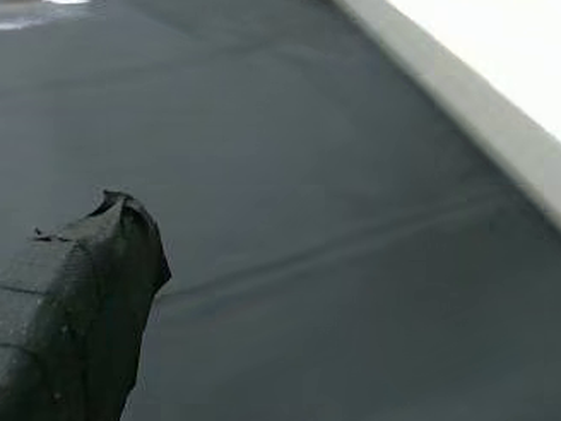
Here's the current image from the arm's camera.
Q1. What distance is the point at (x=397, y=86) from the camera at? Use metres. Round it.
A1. 0.38m

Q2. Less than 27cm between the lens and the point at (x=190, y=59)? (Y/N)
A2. N

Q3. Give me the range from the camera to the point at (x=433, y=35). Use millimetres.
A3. 364mm

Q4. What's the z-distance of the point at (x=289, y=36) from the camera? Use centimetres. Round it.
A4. 45cm

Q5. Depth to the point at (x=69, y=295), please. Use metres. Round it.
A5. 0.08m

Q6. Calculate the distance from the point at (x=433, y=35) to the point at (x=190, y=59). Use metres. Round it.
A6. 0.15m

